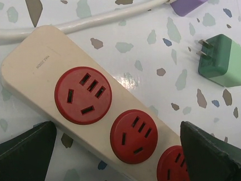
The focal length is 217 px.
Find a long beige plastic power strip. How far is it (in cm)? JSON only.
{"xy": [31, 63], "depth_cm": 12.4}
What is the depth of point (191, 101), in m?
0.216
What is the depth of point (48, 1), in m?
0.163
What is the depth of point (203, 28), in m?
0.238
